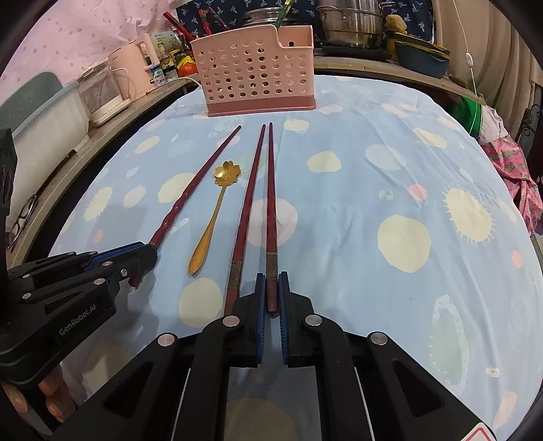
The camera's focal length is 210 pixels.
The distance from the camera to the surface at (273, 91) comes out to 27.1 cm.
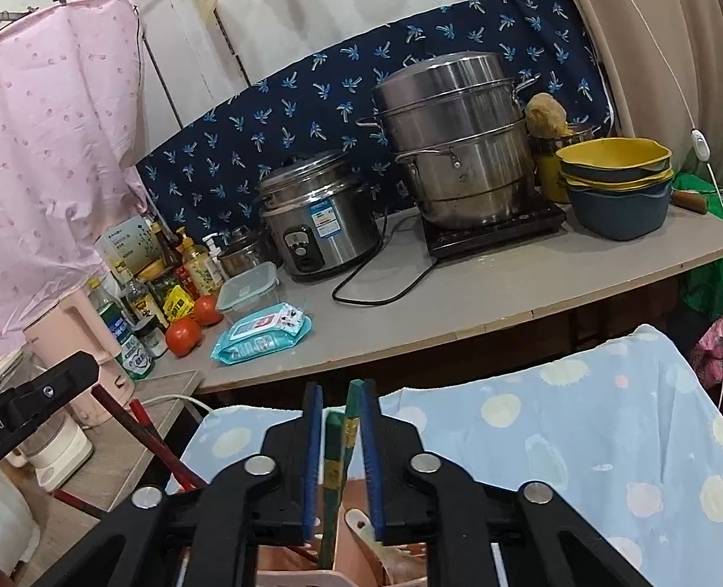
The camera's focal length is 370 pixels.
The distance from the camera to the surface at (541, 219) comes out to 61.9 cm.
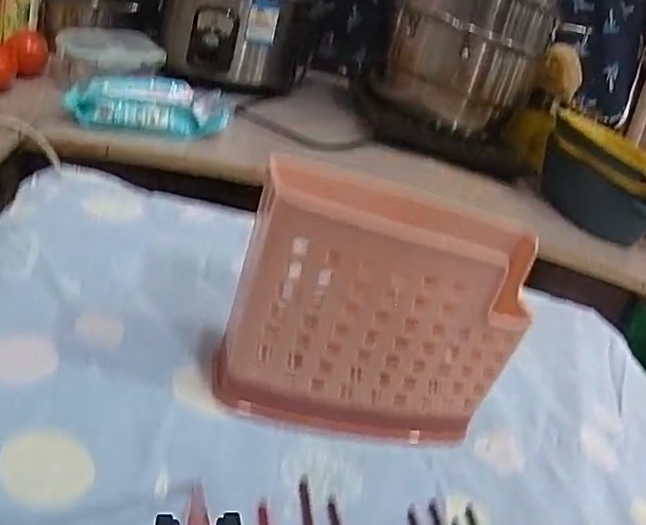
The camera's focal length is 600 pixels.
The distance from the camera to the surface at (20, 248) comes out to 43.7 cm.
